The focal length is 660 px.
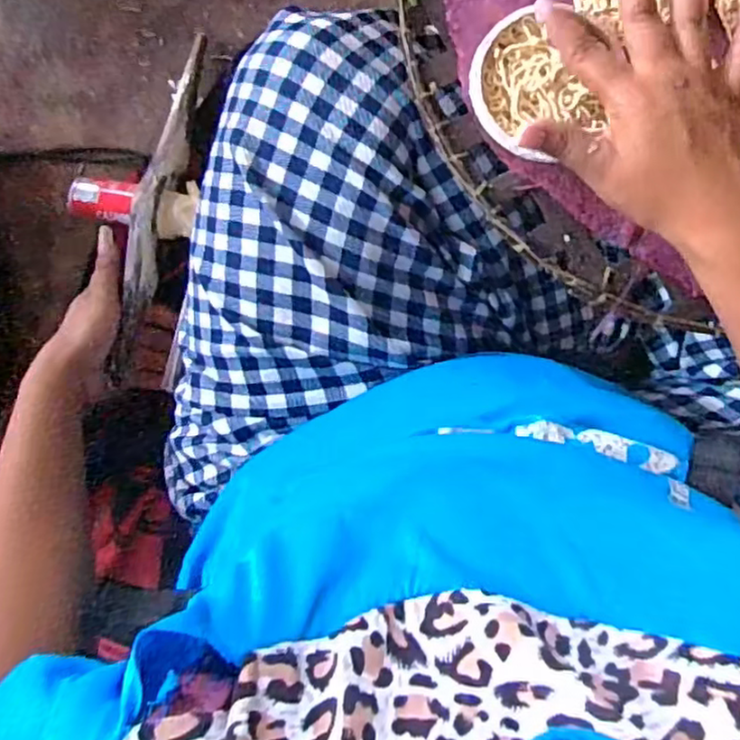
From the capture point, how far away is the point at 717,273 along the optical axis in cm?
31.7

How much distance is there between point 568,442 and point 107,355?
34.0 cm

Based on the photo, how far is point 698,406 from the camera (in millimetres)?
476

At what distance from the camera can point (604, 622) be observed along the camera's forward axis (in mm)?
263

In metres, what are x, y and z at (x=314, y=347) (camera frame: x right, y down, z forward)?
(-0.034, -0.018, 0.411)

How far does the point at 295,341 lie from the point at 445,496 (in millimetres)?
154

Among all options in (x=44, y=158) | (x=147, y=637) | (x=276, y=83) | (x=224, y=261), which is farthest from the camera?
(x=44, y=158)

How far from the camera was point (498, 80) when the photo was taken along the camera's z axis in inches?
13.39

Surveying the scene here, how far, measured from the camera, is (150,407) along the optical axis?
1.840 feet

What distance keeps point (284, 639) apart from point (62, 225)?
48.9 cm

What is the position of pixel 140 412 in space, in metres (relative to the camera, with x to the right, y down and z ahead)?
(-0.183, 0.026, 0.553)

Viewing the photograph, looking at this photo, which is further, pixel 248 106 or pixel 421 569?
pixel 248 106

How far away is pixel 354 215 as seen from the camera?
38.3 centimetres

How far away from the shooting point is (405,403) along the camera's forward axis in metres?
0.397

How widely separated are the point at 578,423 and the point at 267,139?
0.781ft

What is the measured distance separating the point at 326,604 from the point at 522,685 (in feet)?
0.223

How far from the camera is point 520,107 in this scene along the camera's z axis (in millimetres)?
343

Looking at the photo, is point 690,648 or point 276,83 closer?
point 690,648

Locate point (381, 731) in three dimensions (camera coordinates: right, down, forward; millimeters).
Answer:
(4, 102, 226)

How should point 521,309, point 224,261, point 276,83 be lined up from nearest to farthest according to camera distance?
point 276,83 < point 224,261 < point 521,309

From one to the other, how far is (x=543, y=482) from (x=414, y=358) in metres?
0.132

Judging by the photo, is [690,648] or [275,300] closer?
[690,648]

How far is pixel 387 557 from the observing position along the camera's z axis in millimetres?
268
